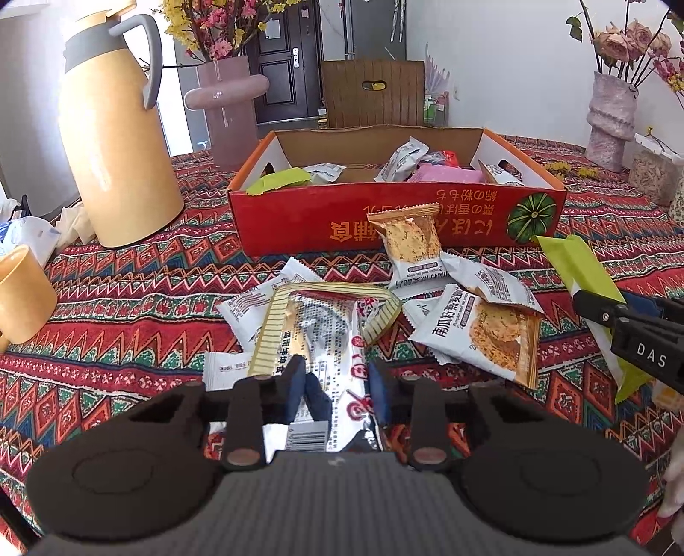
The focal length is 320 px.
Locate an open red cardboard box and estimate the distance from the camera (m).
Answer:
(299, 218), 0.271 m

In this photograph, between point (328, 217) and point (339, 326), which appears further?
point (328, 217)

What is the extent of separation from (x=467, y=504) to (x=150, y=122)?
0.43 m

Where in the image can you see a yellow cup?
(22, 295)

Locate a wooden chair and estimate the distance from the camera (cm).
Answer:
(372, 92), 105.0 cm

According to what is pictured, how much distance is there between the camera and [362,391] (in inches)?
5.21

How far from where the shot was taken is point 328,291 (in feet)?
0.62

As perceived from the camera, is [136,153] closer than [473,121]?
Yes

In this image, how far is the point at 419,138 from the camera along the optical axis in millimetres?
425

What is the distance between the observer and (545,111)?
0.89 meters

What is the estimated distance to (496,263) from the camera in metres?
0.27

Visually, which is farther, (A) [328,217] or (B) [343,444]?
(A) [328,217]

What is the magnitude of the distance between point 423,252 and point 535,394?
13.6cm

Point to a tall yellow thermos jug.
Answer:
(116, 141)

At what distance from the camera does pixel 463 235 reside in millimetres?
284

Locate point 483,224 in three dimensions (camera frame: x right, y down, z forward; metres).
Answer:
(0.136, -0.057, 0.274)

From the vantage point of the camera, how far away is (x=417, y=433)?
2.71 inches

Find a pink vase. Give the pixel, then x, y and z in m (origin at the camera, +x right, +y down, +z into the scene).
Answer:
[231, 107], at (-0.174, -0.292, 0.445)

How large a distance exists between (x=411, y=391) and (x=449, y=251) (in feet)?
0.73

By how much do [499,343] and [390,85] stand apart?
46.42 inches

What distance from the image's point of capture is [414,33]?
6.691 feet

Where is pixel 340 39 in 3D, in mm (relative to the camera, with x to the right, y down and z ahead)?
(40, -3266, 3318)
